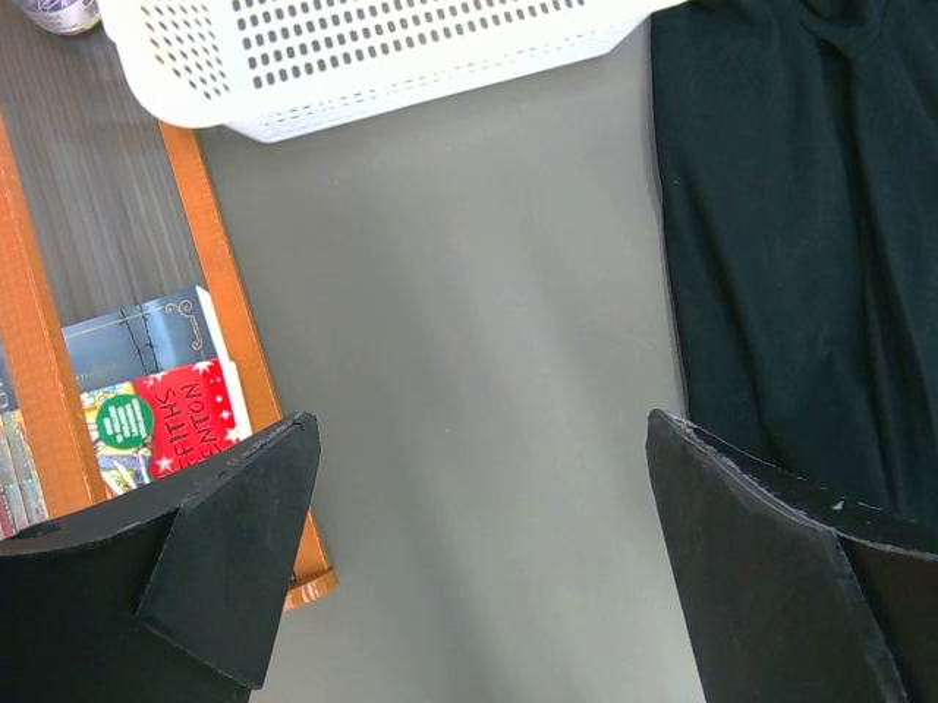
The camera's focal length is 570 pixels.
Looking at the picture, is the white basket at (271,69) down or up from the wooden rack at (31,330)? Just say which.
=> up
If the goal is to move the gripper away from the white basket at (271,69), is the correct sideways direction left or right?
=> right
In the displayed image, does the black cloth at (796,106) lie down or up relative to the wooden rack at (31,330)?
=> up
To reach the black cloth at (796,106), which way would the white basket at (271,69) need to slide across the image, right or left?
=> right
Keeping the camera still, which direction would the wooden rack at (31,330) have to move to be centred left-to-right in the image? Answer left or right.
=> right
